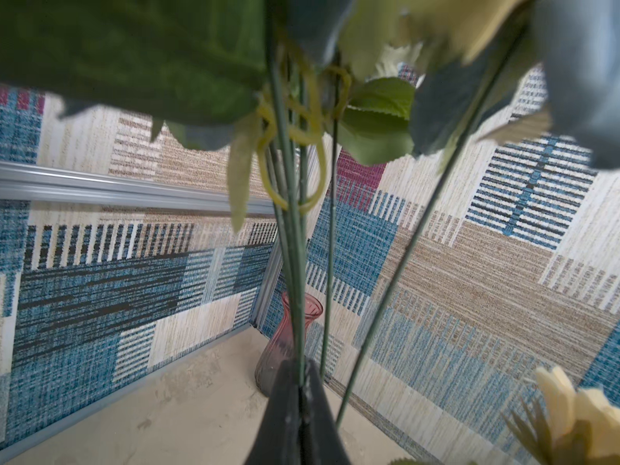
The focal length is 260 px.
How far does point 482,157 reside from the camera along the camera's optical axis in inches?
22.52

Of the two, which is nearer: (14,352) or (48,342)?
(14,352)

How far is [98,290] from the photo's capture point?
1.347 ft

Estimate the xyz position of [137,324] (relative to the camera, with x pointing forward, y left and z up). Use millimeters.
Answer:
(499, 339, -169)

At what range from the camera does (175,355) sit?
61.7cm

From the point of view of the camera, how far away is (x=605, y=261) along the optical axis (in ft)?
1.64

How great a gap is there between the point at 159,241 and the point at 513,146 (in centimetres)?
72.1

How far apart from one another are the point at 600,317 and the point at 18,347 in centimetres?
94.9

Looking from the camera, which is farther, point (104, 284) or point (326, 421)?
point (104, 284)

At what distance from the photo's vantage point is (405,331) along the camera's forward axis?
2.192 feet

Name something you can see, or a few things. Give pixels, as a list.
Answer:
- yellow rubber band [304, 133]

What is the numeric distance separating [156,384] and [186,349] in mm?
119

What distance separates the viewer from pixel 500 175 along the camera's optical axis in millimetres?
560

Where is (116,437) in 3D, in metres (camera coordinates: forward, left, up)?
(0.419, 0.318, -0.314)

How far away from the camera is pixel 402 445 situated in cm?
66.8

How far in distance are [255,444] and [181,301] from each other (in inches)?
23.49

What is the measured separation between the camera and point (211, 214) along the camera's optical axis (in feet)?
1.81

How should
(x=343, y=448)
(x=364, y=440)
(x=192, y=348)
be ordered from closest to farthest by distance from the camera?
(x=343, y=448)
(x=364, y=440)
(x=192, y=348)
